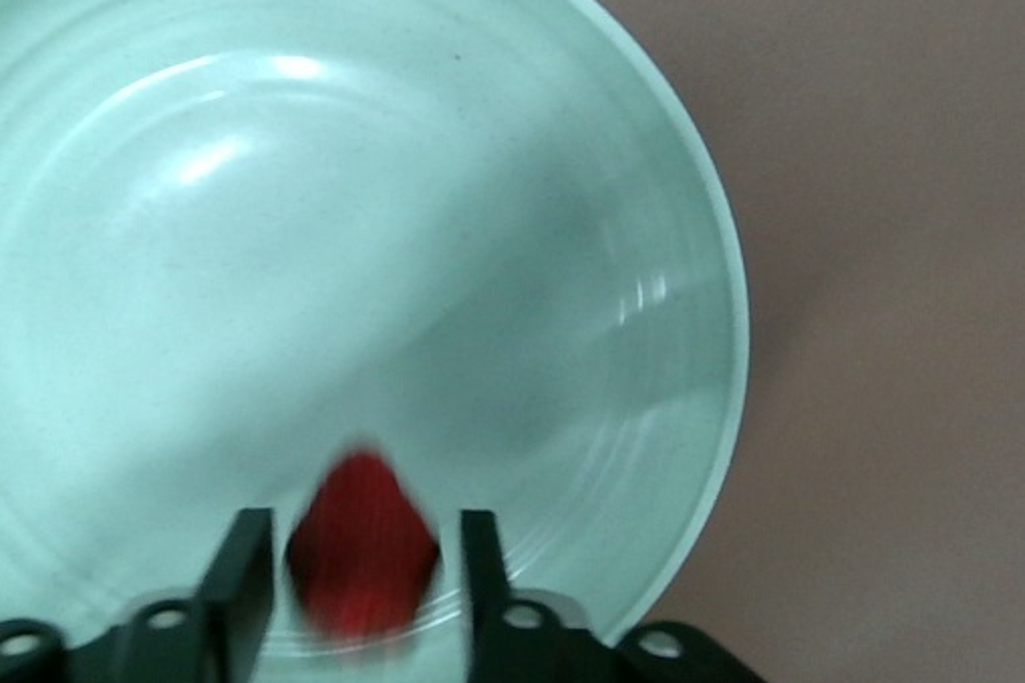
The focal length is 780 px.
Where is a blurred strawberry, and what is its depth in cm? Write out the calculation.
Position in the image: (363, 551)
Endpoints: (320, 633), (403, 488)
Size in pixels = √((403 - 320)² + (633 - 488)²) = 167 px
True size ≈ 3.1 cm
Depth = focal length × true size / size in pixels = 780 × 3.1 / 167 = 14.5 cm
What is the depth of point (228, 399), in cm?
18.4
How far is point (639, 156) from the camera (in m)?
0.16
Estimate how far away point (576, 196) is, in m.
0.17
